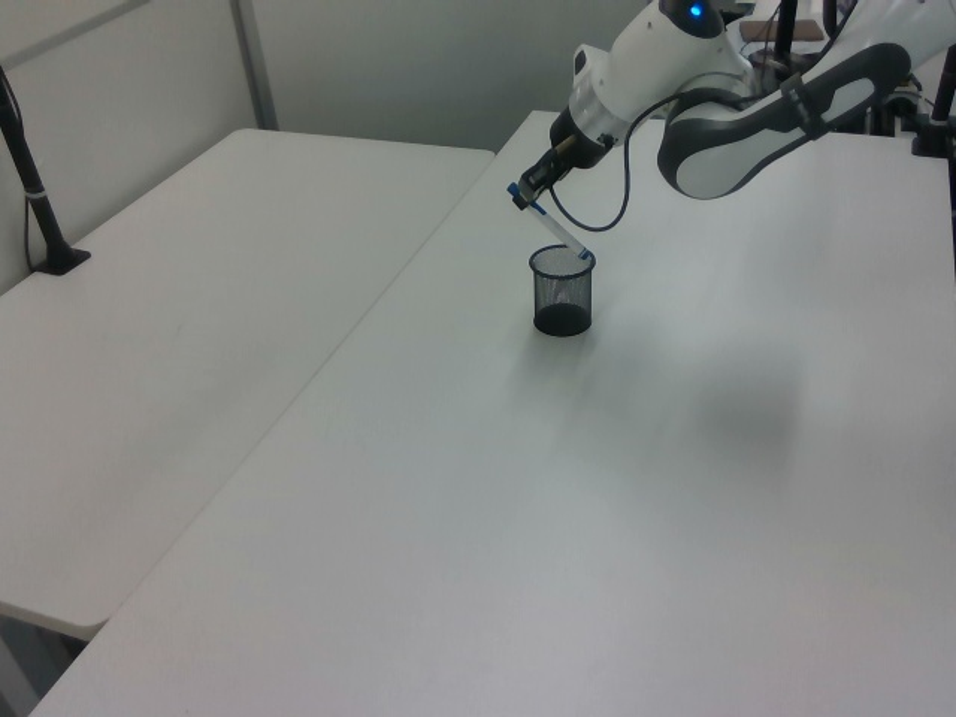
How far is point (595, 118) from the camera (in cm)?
103.5
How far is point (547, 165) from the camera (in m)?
1.121
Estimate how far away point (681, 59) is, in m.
0.946
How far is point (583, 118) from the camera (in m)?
1.046
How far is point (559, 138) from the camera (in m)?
1.092
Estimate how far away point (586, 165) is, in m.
1.106
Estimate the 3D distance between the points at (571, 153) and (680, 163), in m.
0.172
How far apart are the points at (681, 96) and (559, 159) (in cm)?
17.4
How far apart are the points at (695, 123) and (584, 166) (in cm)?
18.7
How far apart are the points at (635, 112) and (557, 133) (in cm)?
11.0
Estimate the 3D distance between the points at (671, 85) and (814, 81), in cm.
15.6
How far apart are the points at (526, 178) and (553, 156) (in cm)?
4.2
